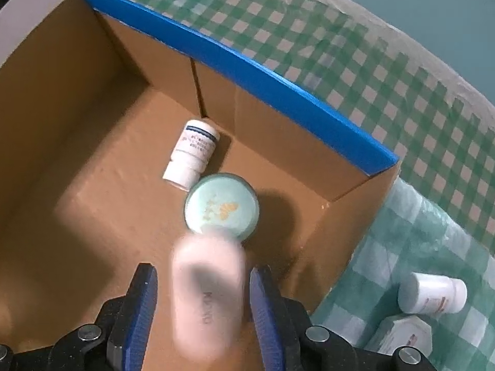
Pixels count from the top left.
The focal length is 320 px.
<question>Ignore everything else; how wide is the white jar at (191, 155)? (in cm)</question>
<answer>The white jar at (191, 155) measures 2.6 cm across.</answer>
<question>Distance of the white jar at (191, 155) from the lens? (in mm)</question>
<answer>The estimated depth of the white jar at (191, 155) from the camera is 227 mm.</answer>
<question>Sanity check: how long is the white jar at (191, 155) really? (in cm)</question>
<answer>At its longest, the white jar at (191, 155) measures roughly 5.2 cm.</answer>
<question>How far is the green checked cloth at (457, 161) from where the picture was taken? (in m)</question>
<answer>The z-distance from the camera to the green checked cloth at (457, 161) is 0.552 m.</answer>
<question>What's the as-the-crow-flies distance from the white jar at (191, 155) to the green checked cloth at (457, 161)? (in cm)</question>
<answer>The distance separating the white jar at (191, 155) and the green checked cloth at (457, 161) is roughly 67.5 cm.</answer>
